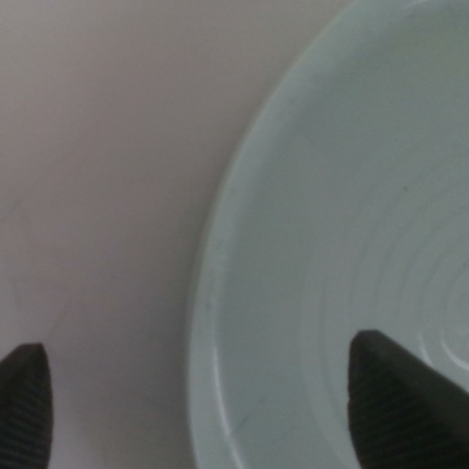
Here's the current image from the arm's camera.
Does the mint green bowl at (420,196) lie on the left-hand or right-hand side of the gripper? right
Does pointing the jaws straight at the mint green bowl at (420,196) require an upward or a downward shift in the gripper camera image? up
